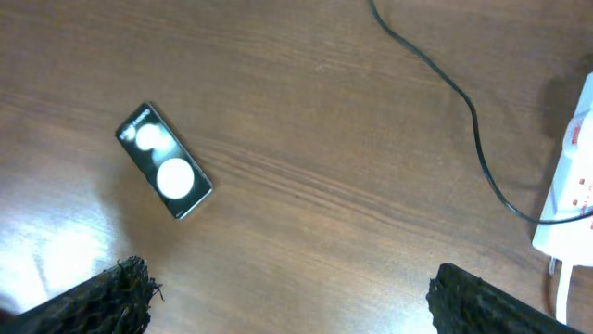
How far does the hand have to reach forward to get level with the phone? (Unit: mm) Number only.
301
In order to align with the phone, should the arm translate left or right?
left
